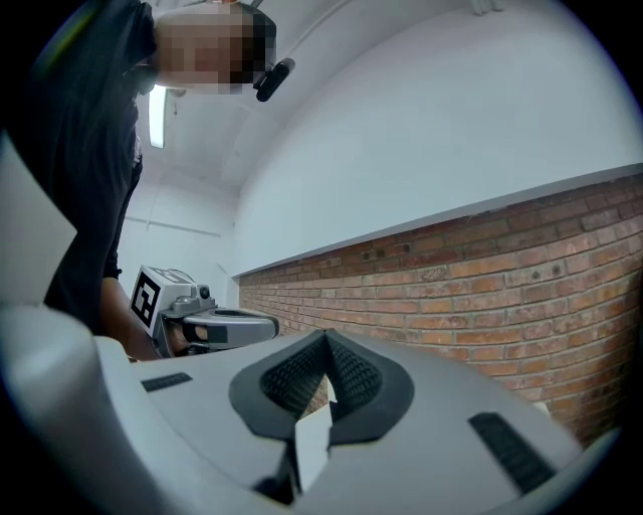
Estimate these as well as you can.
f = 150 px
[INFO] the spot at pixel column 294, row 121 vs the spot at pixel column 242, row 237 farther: spot at pixel column 242, row 237
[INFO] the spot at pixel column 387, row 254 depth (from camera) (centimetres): 63.1
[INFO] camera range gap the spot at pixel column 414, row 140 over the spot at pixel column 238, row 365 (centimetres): 38.1
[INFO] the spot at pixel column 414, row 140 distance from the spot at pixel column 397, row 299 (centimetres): 62.6
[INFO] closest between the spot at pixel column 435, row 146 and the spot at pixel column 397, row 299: spot at pixel column 435, row 146
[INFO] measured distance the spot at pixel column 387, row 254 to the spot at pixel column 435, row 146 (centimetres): 45.9
